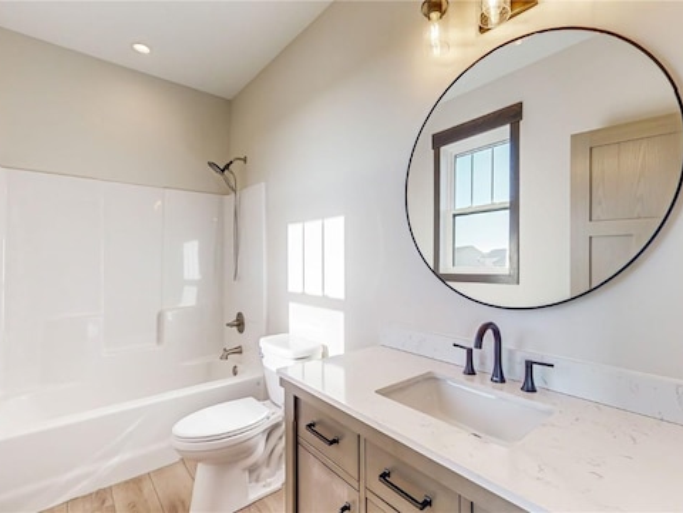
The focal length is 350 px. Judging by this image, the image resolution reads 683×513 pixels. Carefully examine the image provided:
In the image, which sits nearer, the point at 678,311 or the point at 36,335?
the point at 678,311

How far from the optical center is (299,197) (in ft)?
7.61

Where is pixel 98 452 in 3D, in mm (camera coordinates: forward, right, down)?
(2028, -1323, 1076)

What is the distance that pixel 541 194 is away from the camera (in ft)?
3.57

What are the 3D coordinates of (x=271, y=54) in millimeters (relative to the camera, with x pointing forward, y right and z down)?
(2552, -493, -1447)

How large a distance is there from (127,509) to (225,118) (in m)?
2.91

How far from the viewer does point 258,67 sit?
2730mm

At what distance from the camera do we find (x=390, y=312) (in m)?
1.65

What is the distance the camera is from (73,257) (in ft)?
8.64

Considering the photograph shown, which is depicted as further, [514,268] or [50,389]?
[50,389]

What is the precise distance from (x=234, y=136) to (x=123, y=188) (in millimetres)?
999

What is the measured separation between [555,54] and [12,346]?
3346 mm

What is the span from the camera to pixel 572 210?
1023mm

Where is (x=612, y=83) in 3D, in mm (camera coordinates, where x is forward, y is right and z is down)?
(951, 782, -498)

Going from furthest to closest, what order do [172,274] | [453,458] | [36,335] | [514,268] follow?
[172,274], [36,335], [514,268], [453,458]

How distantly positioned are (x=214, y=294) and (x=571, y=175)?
291 centimetres

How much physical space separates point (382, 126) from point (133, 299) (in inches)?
92.8

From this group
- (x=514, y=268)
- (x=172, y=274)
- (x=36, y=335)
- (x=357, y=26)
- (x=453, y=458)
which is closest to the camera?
(x=453, y=458)

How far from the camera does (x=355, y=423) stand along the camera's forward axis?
0.99 metres

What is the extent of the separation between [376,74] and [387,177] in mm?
530

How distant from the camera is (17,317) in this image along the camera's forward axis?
2.45m

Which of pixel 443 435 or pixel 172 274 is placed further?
pixel 172 274

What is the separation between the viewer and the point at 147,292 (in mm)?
2904
